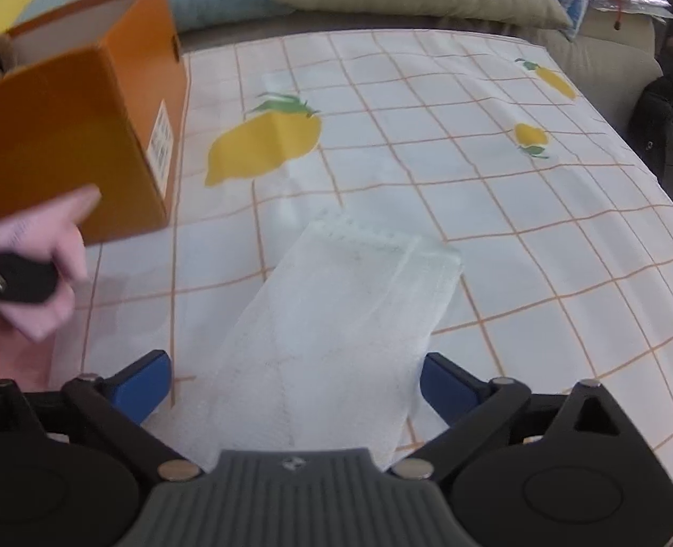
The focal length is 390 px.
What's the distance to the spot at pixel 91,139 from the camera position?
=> 0.154 m
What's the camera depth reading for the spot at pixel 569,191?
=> 0.235 m
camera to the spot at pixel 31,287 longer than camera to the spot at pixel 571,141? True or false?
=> false
